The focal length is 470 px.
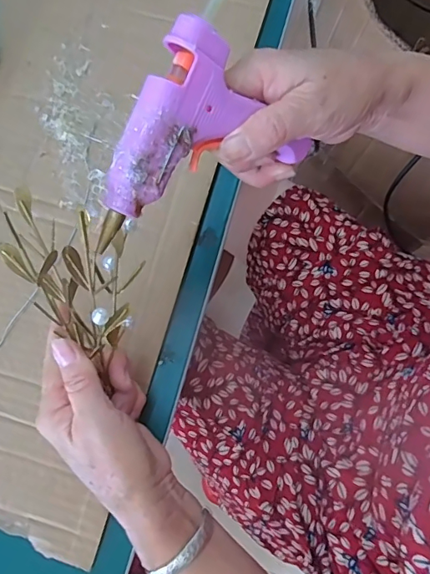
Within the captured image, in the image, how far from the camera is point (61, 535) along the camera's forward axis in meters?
0.32

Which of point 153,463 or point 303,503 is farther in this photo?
point 303,503

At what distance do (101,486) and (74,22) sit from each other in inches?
15.83

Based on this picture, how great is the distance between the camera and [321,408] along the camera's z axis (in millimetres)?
458

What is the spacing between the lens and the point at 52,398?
28.6 centimetres

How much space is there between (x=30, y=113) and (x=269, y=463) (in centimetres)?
38.6

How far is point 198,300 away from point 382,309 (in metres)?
0.23

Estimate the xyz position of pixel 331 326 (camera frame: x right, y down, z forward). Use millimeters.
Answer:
(129, 44, 524)

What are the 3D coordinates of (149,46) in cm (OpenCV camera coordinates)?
(-6.0, -22.2, 43.0)

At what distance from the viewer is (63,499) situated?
328mm

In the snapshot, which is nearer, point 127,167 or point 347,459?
point 127,167

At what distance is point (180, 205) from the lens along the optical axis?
377mm

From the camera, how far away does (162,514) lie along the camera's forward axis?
0.921 ft

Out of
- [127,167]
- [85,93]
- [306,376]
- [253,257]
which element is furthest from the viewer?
[253,257]

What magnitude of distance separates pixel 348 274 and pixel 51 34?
1.254 ft

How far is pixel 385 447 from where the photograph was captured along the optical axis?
36.7 centimetres

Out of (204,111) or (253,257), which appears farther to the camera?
(253,257)

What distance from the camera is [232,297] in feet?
3.81

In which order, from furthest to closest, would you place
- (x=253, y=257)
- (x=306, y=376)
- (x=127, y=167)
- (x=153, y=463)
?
(x=253, y=257)
(x=306, y=376)
(x=153, y=463)
(x=127, y=167)

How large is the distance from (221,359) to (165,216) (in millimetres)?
176

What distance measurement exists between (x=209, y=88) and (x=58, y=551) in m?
0.32

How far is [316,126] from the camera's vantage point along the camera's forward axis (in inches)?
10.19

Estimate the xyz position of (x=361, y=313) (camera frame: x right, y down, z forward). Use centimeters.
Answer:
(15.8, 2.9, 51.1)
